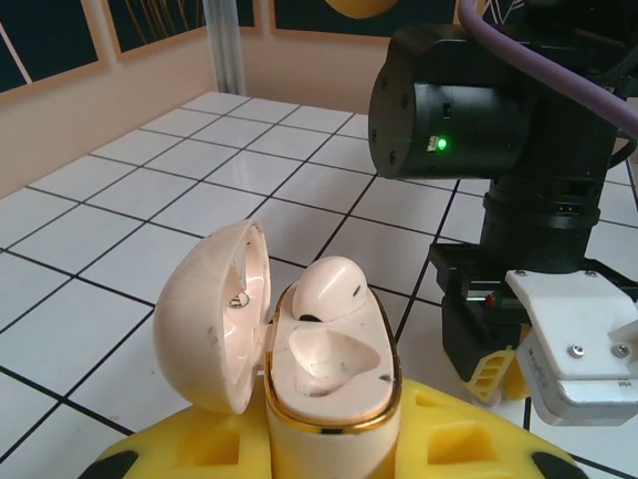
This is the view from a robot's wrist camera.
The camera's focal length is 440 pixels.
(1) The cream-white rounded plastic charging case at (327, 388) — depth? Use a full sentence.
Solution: The distance from the camera to the cream-white rounded plastic charging case at (327, 388) is 7.0 cm.
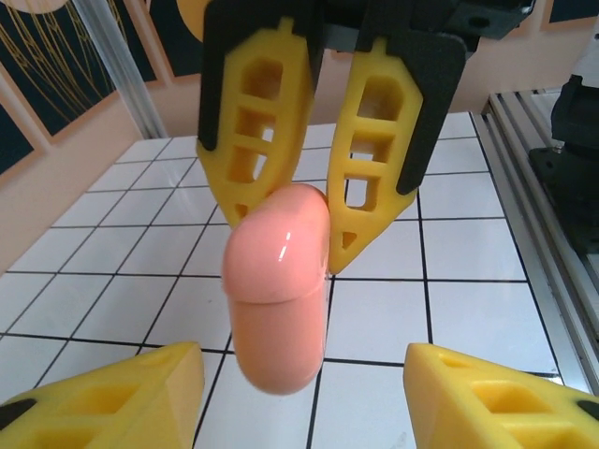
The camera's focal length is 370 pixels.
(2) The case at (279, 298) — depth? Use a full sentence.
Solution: The distance from the camera to the case at (279, 298) is 7.3 cm.
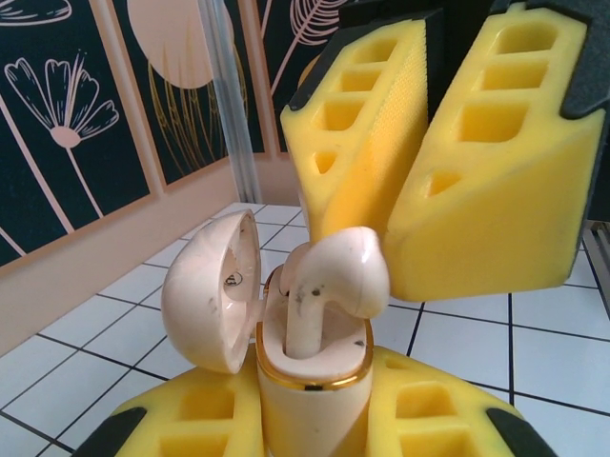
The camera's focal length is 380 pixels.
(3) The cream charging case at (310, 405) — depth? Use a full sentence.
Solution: The distance from the camera to the cream charging case at (310, 405) is 6.6 cm.
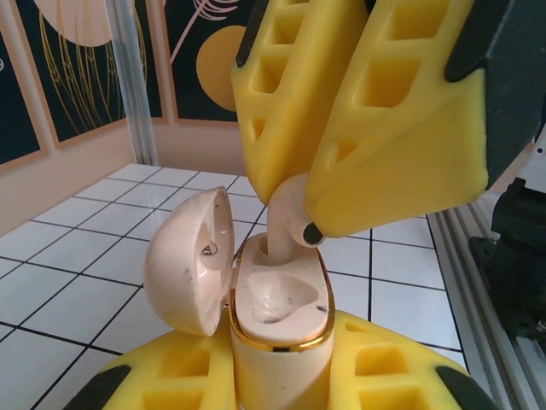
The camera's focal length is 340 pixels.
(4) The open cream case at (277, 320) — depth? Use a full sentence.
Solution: The distance from the camera to the open cream case at (277, 320) is 6.8 cm.
